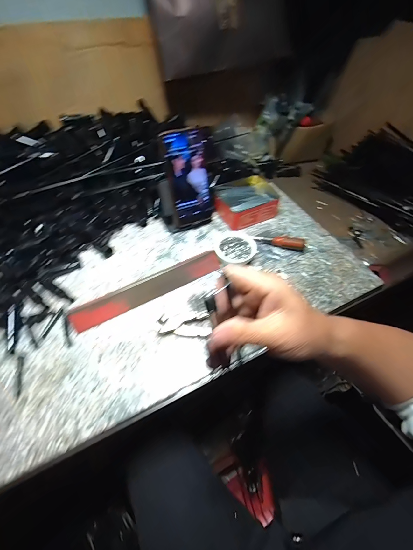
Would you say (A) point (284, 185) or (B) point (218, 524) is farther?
(A) point (284, 185)

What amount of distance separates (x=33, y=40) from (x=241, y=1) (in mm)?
495

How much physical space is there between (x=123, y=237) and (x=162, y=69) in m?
0.386

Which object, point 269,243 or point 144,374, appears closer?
point 144,374

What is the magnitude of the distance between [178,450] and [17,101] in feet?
2.547

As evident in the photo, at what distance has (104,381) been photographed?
0.339 meters

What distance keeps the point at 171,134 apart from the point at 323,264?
36.4 centimetres

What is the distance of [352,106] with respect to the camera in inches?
30.64

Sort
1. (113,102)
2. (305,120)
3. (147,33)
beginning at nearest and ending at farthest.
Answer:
(147,33) → (113,102) → (305,120)

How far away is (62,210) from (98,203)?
0.068 m

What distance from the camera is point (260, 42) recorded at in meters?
0.640

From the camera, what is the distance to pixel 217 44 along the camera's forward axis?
0.518m

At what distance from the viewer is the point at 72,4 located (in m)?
0.544

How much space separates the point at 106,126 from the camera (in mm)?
557

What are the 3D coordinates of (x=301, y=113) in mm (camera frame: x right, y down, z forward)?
(246, -418, 641)

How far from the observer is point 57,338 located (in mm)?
374

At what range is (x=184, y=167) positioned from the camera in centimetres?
46.1

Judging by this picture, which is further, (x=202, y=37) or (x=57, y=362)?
(x=202, y=37)

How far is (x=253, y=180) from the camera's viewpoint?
58.2 cm

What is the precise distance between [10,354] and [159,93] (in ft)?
2.020

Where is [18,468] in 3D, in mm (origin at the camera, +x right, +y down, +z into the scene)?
(-214, 220, 282)

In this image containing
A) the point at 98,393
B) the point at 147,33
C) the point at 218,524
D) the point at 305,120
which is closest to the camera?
the point at 98,393

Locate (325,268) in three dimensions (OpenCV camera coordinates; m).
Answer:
(0.225, -0.012, 0.468)
